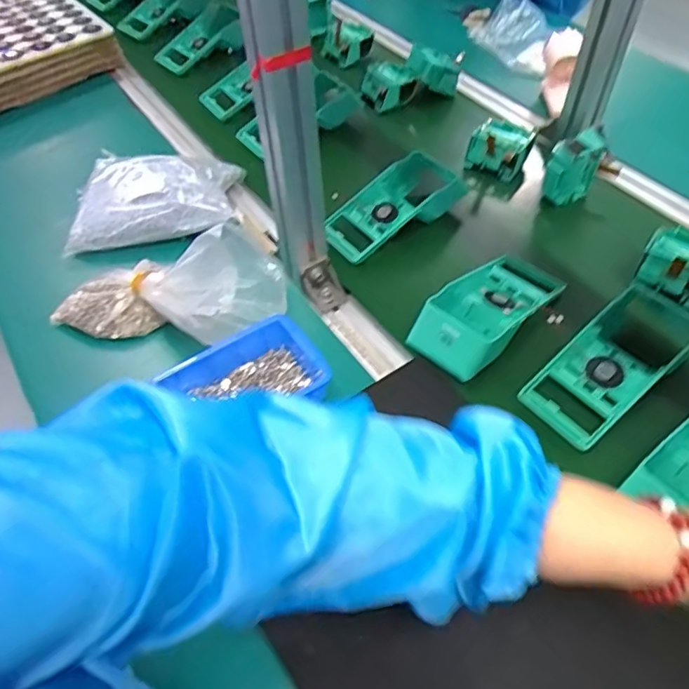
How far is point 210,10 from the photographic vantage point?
1058mm

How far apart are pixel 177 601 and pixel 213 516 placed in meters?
0.059

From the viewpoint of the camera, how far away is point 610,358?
0.557 metres

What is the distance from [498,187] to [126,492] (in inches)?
26.94

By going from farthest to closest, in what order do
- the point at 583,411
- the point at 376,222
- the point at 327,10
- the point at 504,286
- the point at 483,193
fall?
the point at 327,10
the point at 483,193
the point at 376,222
the point at 504,286
the point at 583,411

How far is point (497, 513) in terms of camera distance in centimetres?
28.3

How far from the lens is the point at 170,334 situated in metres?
0.619

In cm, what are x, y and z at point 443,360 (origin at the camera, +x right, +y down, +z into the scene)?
(9.7, 1.5, 54.5)

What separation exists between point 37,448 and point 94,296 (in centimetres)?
40.3

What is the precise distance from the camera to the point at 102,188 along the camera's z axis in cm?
71.1

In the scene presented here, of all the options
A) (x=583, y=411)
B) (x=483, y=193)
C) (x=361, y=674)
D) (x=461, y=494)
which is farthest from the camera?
(x=483, y=193)

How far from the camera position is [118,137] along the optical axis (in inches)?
35.94

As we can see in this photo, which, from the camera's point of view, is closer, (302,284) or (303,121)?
(303,121)

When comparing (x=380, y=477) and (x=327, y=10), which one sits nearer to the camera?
(x=380, y=477)

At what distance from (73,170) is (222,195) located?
0.471m

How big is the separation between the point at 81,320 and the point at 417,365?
36.1 centimetres

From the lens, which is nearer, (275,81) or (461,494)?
(461,494)

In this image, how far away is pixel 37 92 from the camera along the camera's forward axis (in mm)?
928

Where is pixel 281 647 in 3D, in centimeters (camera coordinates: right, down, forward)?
(-4.5, 21.7, 40.1)

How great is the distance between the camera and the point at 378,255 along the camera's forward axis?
0.686 meters

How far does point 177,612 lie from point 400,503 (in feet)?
0.412

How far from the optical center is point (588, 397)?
0.529 metres

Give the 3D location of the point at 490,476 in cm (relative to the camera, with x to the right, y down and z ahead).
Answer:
(7.5, 6.7, 28.5)
